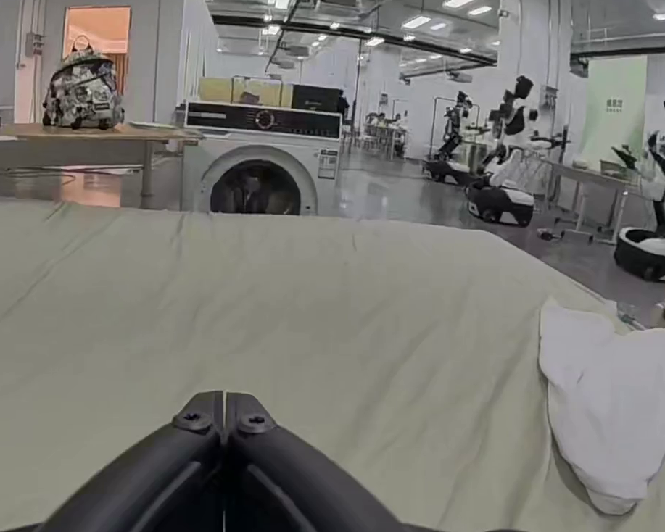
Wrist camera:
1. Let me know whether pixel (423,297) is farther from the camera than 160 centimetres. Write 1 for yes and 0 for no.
0
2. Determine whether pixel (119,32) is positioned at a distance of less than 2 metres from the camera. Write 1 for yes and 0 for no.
0
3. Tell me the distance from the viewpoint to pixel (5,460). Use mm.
231 millimetres
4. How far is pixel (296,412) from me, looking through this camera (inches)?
15.0 inches
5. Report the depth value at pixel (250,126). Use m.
1.404 metres
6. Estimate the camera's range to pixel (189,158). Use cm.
140.6 centimetres
